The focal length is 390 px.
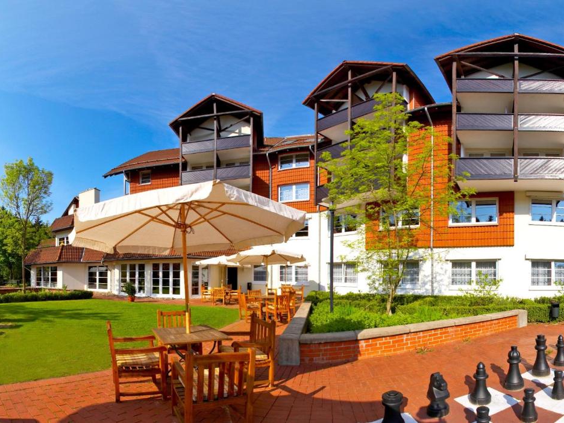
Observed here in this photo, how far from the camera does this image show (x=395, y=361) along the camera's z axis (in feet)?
23.4

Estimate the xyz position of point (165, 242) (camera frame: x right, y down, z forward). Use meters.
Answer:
(-2.09, 0.56, 6.95)

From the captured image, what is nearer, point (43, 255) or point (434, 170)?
point (434, 170)

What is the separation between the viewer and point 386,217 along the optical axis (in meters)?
13.2

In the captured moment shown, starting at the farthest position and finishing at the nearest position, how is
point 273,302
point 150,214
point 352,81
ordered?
point 352,81, point 273,302, point 150,214

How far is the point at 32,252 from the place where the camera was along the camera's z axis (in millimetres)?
35032

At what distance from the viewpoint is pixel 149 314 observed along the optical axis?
594 inches

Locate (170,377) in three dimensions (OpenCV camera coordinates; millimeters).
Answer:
(-1627, 2414, 5642)

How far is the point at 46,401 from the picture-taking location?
5102 mm

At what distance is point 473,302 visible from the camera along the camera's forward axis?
597 inches

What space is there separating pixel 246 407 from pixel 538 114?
60.1 ft

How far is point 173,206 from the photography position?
5534 mm

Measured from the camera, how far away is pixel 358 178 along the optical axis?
1313cm

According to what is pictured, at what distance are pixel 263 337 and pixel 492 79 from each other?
16912 mm

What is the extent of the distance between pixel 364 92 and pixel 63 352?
18.7 m

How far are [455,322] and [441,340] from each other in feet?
1.86

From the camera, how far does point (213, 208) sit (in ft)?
18.3

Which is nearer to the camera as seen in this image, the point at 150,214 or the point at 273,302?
the point at 150,214

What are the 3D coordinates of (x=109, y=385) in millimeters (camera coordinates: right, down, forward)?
(-2571, 2605, 5784)

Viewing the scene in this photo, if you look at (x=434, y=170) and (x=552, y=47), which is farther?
(x=552, y=47)

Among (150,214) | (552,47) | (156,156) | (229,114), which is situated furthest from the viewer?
(156,156)

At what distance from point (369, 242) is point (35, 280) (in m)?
34.4

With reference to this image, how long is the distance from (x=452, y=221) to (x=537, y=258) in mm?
3795
